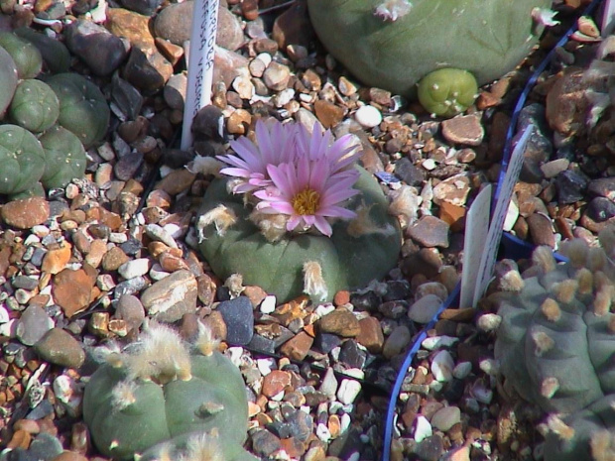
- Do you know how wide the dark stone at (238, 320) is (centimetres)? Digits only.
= 1.1
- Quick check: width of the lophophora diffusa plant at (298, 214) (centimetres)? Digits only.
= 7.4
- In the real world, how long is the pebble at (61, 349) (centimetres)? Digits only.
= 1.7
